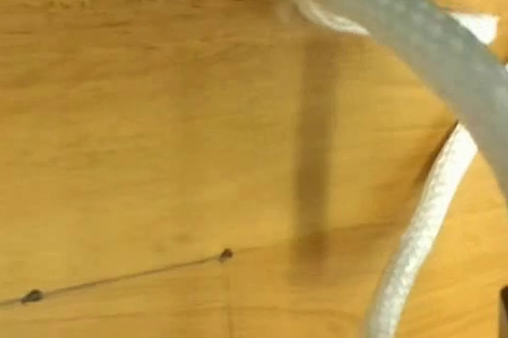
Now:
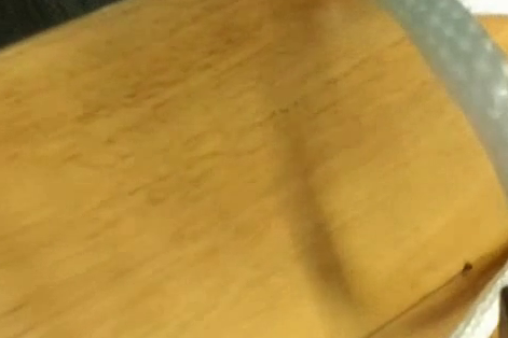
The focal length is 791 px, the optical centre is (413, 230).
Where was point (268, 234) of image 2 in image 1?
[1, 128]
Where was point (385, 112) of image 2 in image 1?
[185, 56]
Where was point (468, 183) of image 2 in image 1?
[256, 167]
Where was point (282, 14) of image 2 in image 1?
out of view
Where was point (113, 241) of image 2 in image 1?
out of view
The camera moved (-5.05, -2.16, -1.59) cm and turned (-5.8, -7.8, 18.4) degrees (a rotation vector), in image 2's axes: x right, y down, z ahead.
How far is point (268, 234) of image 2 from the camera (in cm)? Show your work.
In image 1: (1, 128)
Lens distortion: small
Without the rotation = (1, 128) rotated by (5.8, 7.8, -18.4) degrees = (102, 168)
Shift in x = 102 - 268 = -166 px
Pixels from centre = 102 - 413 = -311 px
Depth = (focal length * move right - pixels from centre * move ahead) / shift = (791 * (-5.05) - (-311) * (-1.59)) / (-166) = (-3994.55 - 494.49) / (-166) = -4489.04 / (-166) = 27.0 cm
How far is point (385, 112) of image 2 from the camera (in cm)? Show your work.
In image 1: (185, 56)
Lens distortion: small
Without the rotation = (185, 56) rotated by (5.8, 7.8, -18.4) degrees = (238, 43)
Shift in x = 238 - 385 = -147 px
Pixels from centre = 238 - 413 = -175 px
Depth = (focal length * move right - pixels from centre * move ahead) / shift = (791 * (-5.05) - (-175) * (-1.59)) / (-147) = (-3994.55 - 278.25) / (-147) = -4272.8 / (-147) = 29.1 cm
